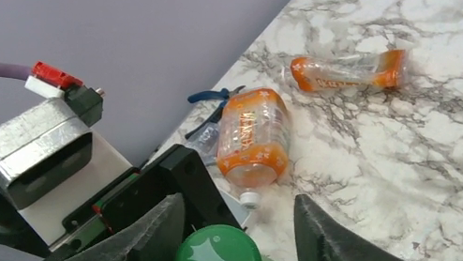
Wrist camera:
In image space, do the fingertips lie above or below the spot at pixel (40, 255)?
above
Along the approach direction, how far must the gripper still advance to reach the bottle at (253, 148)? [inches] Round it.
11
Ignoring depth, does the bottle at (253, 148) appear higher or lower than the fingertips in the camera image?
higher
